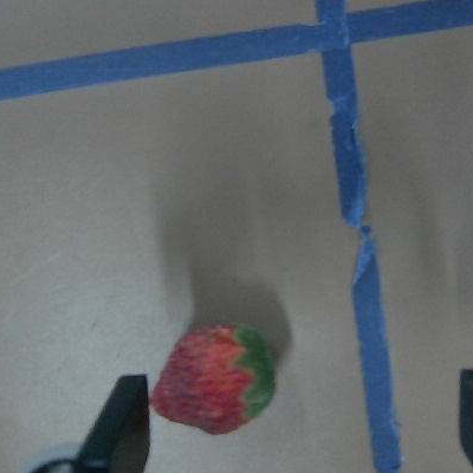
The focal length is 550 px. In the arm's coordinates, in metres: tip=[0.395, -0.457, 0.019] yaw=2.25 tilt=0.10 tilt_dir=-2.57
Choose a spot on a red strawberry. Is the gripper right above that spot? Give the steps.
Red strawberry: pixel (216, 383)
Going straight down, the gripper lands at: (295, 360)
Error right in the image ≈ -0.025 m
Error up in the image ≈ 0.003 m
Image right, in the arm's axes = (cos(yaw), sin(yaw)) = (cos(2.25), sin(2.25)) = (-0.628, 0.778)
Image up, in the arm's axes = (-sin(yaw), cos(yaw)) = (-0.778, -0.628)
Move = error right · image right + error up · image up = -0.025 · (-0.628, 0.778) + 0.003 · (-0.778, -0.628) = (0.013, -0.021) m
Target = tip + move = (0.395, -0.457) + (0.013, -0.021) = (0.408, -0.478) m
Distance to move = √(0.013² + (-0.021)²) = 0.025 m
Lined up (within 0.02 m)? 0.025 ≥ 0.02, so no
